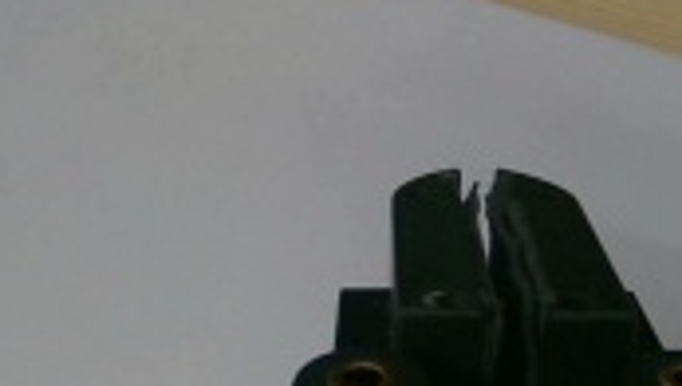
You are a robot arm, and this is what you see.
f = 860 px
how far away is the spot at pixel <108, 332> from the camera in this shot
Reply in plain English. The spot at pixel <108, 332> sits about 23.5 cm away.
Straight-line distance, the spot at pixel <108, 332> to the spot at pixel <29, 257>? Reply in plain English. Around 4.4 cm, point to point.
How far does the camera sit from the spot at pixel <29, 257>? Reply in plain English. Depth: 26.1 cm.
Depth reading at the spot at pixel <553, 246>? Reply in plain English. Roughly 8.6 cm.
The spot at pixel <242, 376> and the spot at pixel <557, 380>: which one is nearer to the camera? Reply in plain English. The spot at pixel <557, 380> is the nearer one.
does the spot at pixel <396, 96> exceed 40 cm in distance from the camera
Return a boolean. false
